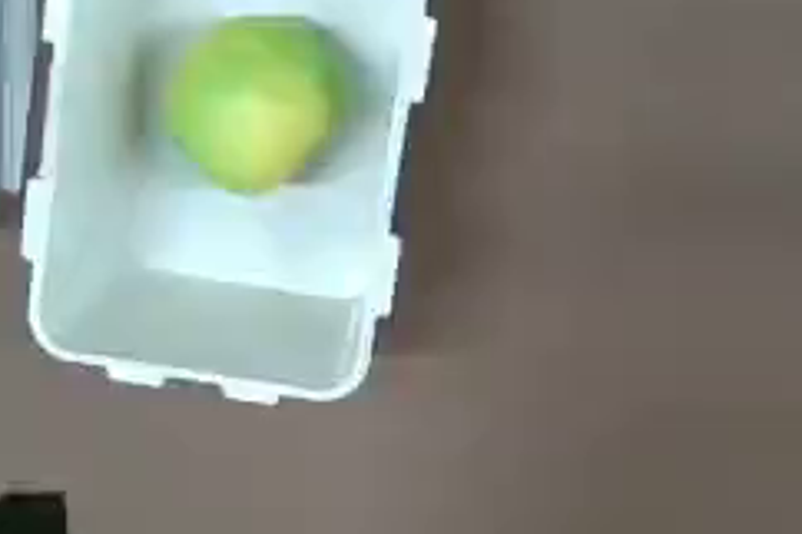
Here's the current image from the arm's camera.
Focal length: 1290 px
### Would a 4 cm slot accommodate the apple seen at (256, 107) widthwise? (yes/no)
No

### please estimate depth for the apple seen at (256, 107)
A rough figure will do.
58 cm

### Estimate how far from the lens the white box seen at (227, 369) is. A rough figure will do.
57 cm

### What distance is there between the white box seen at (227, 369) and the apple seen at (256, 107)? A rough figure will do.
12 cm

